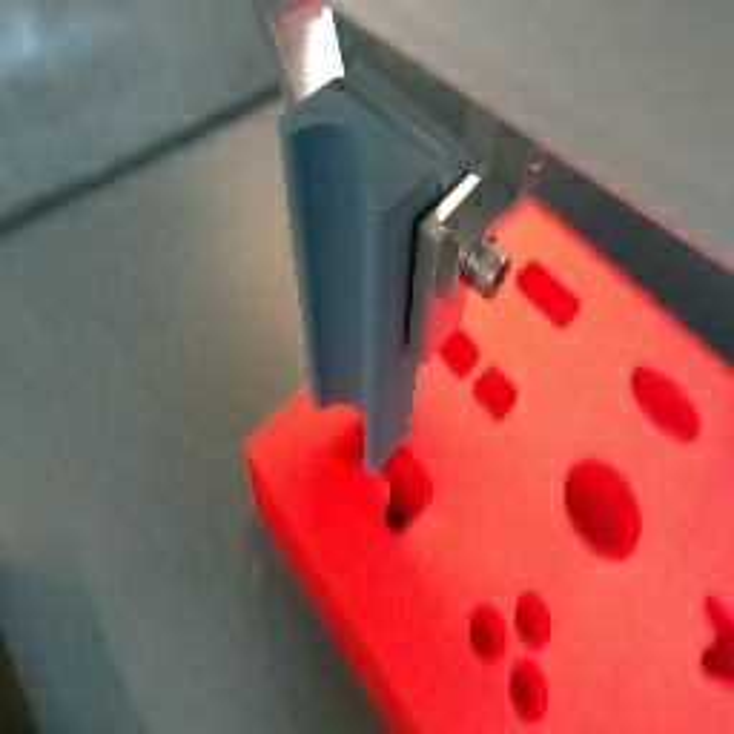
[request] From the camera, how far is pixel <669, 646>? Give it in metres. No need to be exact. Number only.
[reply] 0.18
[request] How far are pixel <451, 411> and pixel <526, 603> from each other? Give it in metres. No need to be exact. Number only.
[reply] 0.07
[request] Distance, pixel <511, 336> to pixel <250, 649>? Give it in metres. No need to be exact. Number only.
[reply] 0.18
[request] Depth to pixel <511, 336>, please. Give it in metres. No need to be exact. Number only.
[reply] 0.25
